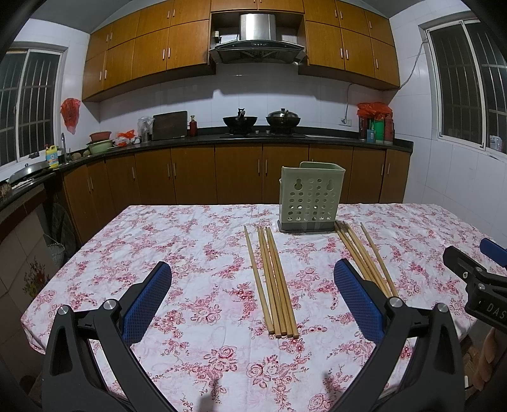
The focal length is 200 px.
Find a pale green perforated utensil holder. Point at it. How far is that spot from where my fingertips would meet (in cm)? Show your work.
Where the fingertips would meet: pixel (252, 256), depth ≈ 13.1 cm
Pale green perforated utensil holder: pixel (309, 200), depth ≈ 39.4 cm
Forward = object depth − fingertip depth = 39.4 − 13.1 = 26.3 cm
Right of the fingertips ≈ 11.7 cm
Down from the fingertips ≈ -4.7 cm
Total distance = √(forward² + right² + down²) = √(26.3² + 11.7² + (-4.7)²) = 29.2 cm
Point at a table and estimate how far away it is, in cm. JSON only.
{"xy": [177, 234], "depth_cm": 40.3}
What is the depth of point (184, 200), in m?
1.635
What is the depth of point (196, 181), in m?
1.573
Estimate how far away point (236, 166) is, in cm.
153.4
